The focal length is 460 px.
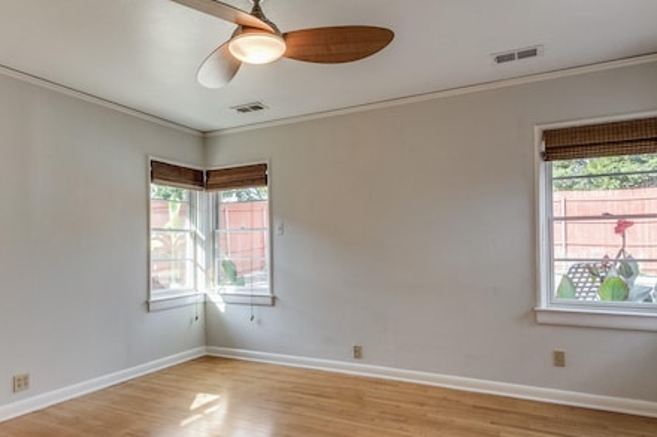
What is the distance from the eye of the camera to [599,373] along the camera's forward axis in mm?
3531

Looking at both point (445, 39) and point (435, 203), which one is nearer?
point (445, 39)

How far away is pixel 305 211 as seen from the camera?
4.67 m

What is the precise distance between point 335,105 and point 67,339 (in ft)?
10.3

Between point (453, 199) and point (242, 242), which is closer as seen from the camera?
point (453, 199)

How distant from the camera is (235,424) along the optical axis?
3094 mm

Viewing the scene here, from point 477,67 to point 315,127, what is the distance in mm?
1656

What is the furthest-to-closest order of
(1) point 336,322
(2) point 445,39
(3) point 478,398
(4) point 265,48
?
(1) point 336,322
(3) point 478,398
(2) point 445,39
(4) point 265,48

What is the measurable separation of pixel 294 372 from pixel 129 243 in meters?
2.03

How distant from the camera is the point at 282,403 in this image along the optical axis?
11.6 feet

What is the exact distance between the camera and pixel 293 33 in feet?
7.21

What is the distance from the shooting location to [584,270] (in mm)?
3713

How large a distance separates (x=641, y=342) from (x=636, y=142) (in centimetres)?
144

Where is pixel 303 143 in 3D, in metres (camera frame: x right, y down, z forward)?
(-0.27, -0.76, 4.70)

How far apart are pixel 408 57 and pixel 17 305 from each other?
134 inches

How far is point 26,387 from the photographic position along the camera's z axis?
127 inches

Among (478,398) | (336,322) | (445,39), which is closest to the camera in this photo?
(445,39)

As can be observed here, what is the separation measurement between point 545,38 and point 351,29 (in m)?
1.66

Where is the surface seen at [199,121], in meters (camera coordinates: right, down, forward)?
(-1.39, -1.03, 4.77)

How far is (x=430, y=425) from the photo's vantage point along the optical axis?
315 cm

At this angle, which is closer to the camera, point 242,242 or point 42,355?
point 42,355

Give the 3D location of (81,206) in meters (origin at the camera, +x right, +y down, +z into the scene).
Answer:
(-2.14, -0.10, 3.77)

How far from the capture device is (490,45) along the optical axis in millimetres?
3188
